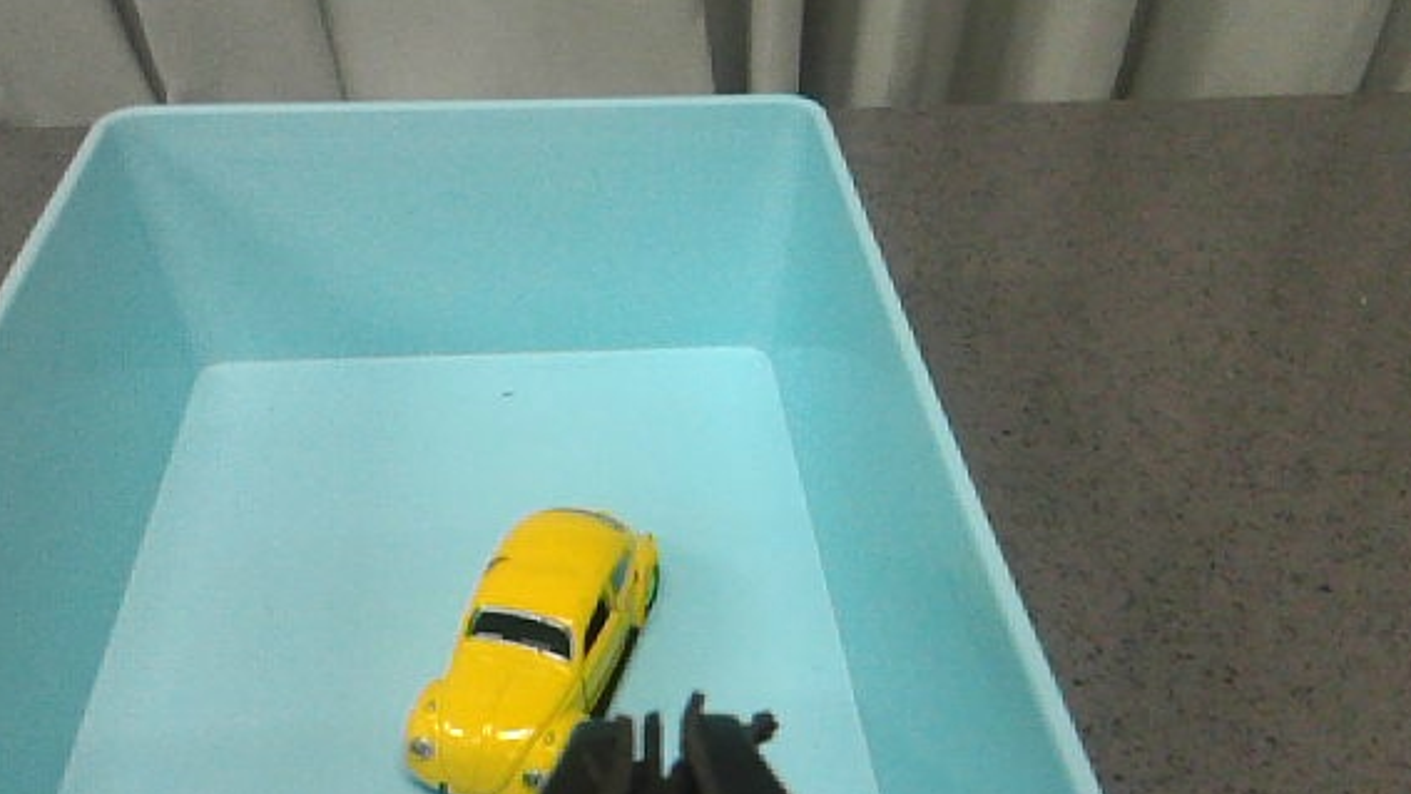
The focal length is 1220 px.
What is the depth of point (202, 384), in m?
0.46
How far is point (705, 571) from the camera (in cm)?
39.2
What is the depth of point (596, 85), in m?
0.61
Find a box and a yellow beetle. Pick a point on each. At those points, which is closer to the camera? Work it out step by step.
Box: pixel (294, 347), depth ~ 46.5 cm
Yellow beetle: pixel (566, 593), depth ~ 33.1 cm
Compare the depths: 33.1 < 46.5
Closer: yellow beetle
